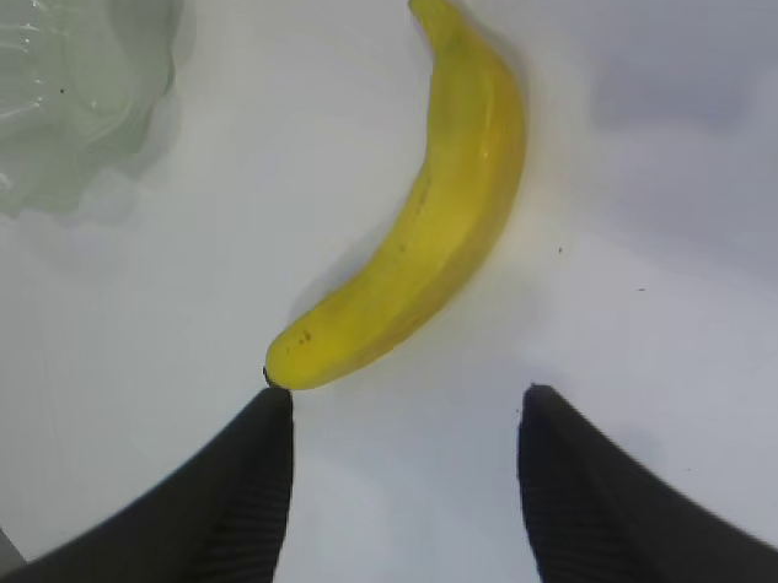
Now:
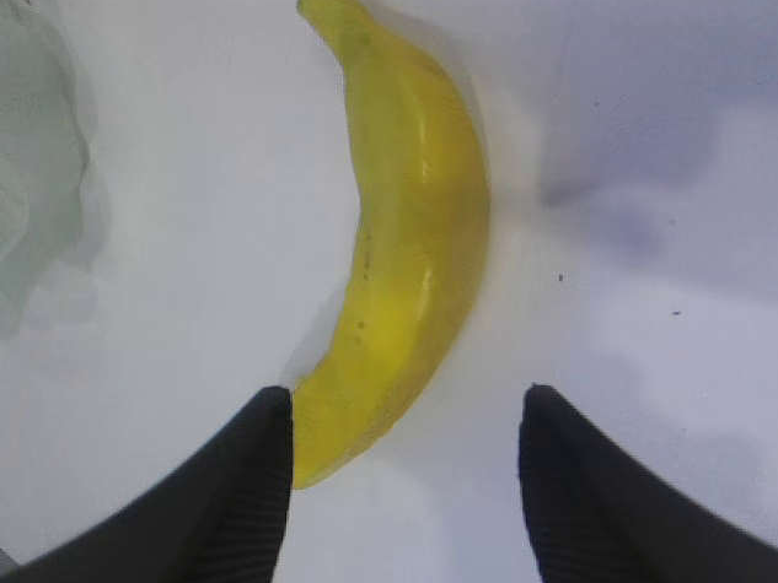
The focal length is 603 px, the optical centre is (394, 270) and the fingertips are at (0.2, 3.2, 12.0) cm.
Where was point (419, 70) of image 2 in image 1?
[497, 72]
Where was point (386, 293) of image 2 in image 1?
[430, 227]
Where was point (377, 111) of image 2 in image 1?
[458, 93]
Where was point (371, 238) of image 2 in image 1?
[431, 182]
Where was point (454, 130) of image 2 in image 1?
[510, 123]
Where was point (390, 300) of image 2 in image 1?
[432, 233]
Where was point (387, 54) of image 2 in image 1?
[474, 53]
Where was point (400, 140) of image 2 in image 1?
[470, 119]
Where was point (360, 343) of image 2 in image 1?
[397, 263]
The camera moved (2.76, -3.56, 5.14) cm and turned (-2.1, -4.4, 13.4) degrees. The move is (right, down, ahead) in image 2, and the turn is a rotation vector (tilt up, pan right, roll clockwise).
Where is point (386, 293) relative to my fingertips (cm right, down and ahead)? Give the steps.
Same point in image 1: (430, 227)
Lens distortion: small
With the camera's turn undone = (430, 227) rotated by (2.1, 4.4, -13.4) degrees = (463, 192)
Parallax in y = 192 − 293 = -101 px
Pixels from centre = 192 − 270 = -78 px
Depth = (focal length × move down − pixels from centre × move ahead) ÷ parallax = (603 × (-3.56) − (-78) × 5.14) ÷ (-101) = (-2146.68 − (-400.92)) ÷ (-101) = -1745.76 ÷ (-101) = 17.3 cm
Right of the camera = (x − centre x) × depth ÷ focal length = (386 − 394) × 17.3 ÷ 603 = -0.2 cm
Down from the camera = (y − centre y) × depth ÷ focal length = (293 − 270) × 17.3 ÷ 603 = 0.7 cm
From the fingertips = (right, down, depth) − fingertips = (-0.2, 0.7, 17.3) − (0.2, 3.2, 12.0) = (-0.4, -2.5, 5.3) cm
Is that point where the fingertips would close? no
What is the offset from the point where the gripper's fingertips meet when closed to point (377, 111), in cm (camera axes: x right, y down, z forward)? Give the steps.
Same point in image 1: (458, 93)
Lens distortion: small
With the camera's turn undone = (458, 93) rotated by (2.1, 4.4, -13.4) degrees = (459, 52)
Parallax in x = 459 − 377 = 82 px
Pixels from centre = 459 − 394 = 65 px
Depth = (focal length × move right − pixels from centre × move ahead) ÷ parallax = (603 × 2.76 − 65 × 5.14) ÷ 82 = (1664.28 − 334.1) ÷ 82 = 1330.18 ÷ 82 = 16.2 cm
Right of the camera = (x − centre x) × depth ÷ focal length = (377 − 394) × 16.2 ÷ 603 = -0.5 cm
Down from the camera = (y − centre y) × depth ÷ focal length = (111 − 270) × 16.2 ÷ 603 = -4.3 cm
From the fingertips = (right, down, depth) − fingertips = (-0.5, -4.3, 16.2) − (0.2, 3.2, 12.0) = (-0.7, -7.5, 4.2) cm
Is that point where the fingertips would close? no
